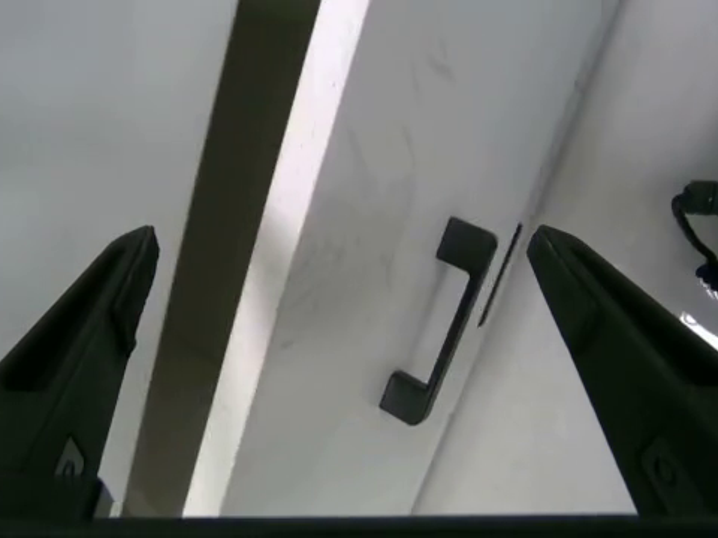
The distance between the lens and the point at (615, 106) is 55.5 cm.
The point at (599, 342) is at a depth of 10.2 cm.
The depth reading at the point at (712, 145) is 52.1 cm.
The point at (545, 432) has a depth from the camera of 61.8 cm.
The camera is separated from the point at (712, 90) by 52.1 cm.
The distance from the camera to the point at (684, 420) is 7.9 cm.
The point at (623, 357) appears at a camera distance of 9.4 cm.
